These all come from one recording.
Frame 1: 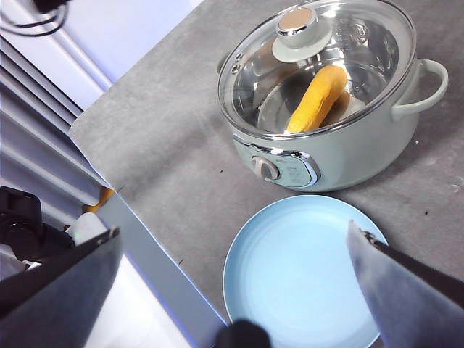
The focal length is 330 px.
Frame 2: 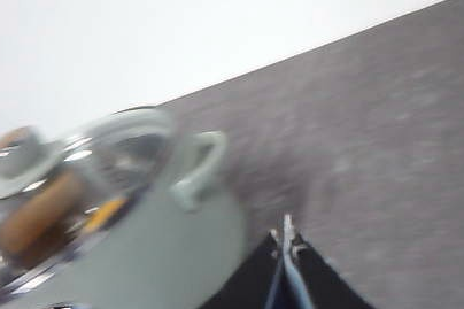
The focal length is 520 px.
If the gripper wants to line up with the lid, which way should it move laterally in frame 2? left
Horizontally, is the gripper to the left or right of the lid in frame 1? left
